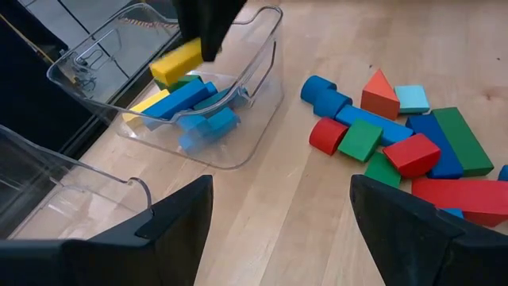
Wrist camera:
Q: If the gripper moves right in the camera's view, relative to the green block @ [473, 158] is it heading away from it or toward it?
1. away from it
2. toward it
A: 2. toward it
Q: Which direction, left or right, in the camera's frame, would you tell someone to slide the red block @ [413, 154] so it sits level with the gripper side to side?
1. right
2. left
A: 2. left
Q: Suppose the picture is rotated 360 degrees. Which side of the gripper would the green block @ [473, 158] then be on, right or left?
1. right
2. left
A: 1. right
